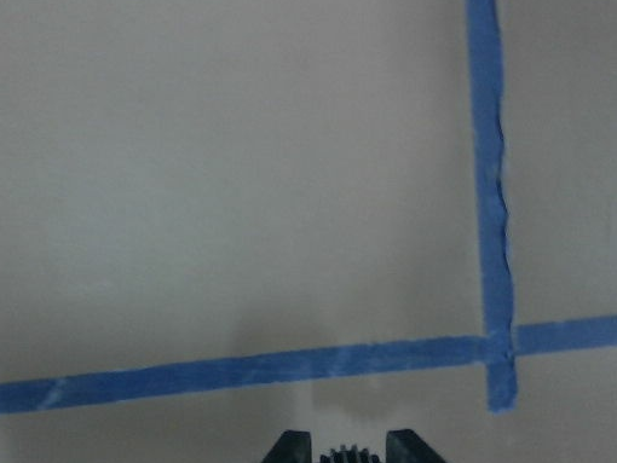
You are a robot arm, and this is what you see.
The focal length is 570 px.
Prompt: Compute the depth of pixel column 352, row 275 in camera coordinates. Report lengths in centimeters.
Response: Around 17.0 cm.

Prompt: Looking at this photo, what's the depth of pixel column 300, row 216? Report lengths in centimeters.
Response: I'd estimate 16.7 cm.

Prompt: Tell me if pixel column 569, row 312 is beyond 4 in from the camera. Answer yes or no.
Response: yes

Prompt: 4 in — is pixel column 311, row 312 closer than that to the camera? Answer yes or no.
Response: no

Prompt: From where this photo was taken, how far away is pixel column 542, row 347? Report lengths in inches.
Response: Around 6.9 in.

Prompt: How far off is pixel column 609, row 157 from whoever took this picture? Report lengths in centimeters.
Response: 16.7 cm.

